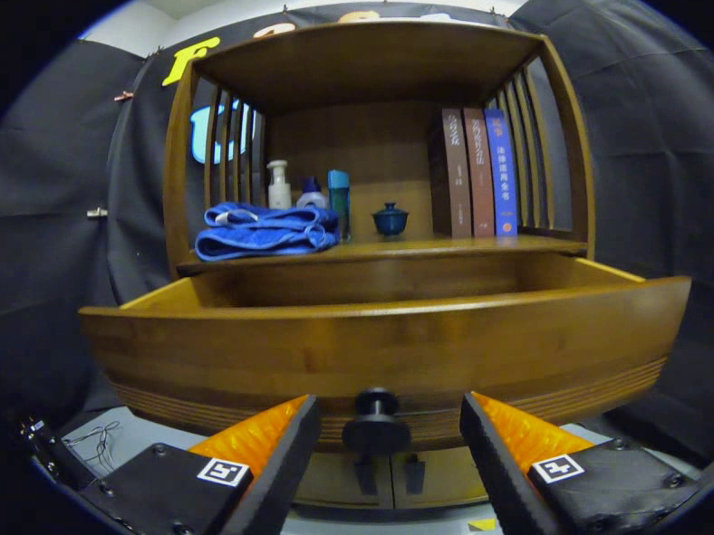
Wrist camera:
Would you say the folded blue towel @ (265, 232) or the white pump bottle @ (278, 186) is farther from the camera?
Answer:
the white pump bottle
Based on this photo, what's the distance between the tall teal bottle @ (339, 201) and the folded blue towel @ (265, 232)? A rough figure will do. Don't use digits.
Answer:
nine inches
Say which is nearer to the lens: the tall teal bottle @ (339, 201) or the spot at (180, 158).
Answer:
the spot at (180, 158)
What depth would a depth sensor at the camera report for the small dark-blue lidded cup @ (390, 219)? A rough figure will do. Don't use digits.
Answer:
twenty-four inches
